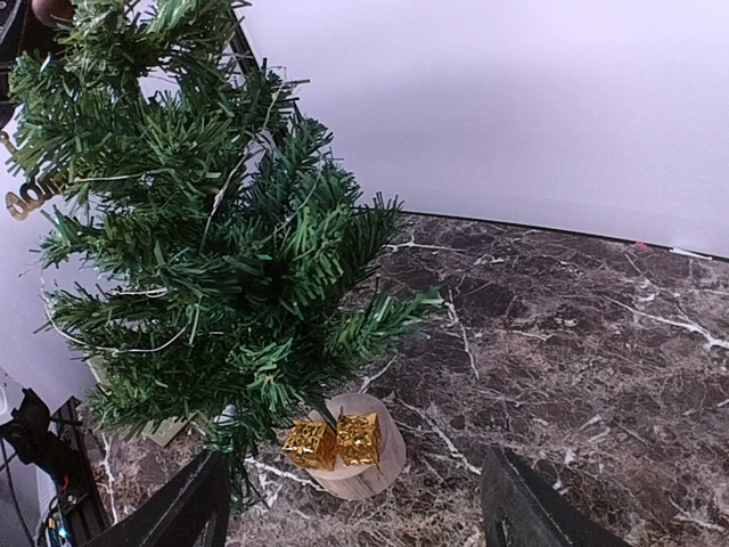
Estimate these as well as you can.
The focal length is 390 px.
Which is further into the scene, the surface at (253, 47) or the surface at (480, 117)?
Answer:
the surface at (253, 47)
For this photo, is the surface at (655, 62) or the surface at (359, 179) closer to the camera?
Answer:
the surface at (655, 62)
How far from the camera would you say the surface at (506, 295) is?
Answer:
0.466 meters
Kindly provide the distance between the surface at (480, 117) and the surface at (359, 179).
Answer:
0.332 meters
Find the distance between the surface at (349, 351) and the camera.
Answer:
0.203 meters
Checking: how far is the surface at (655, 62) from the surface at (467, 501)?
Answer:
0.509 meters
How far do you reckon the surface at (349, 351) is from the surface at (253, 47)?
Answer:
0.811 meters
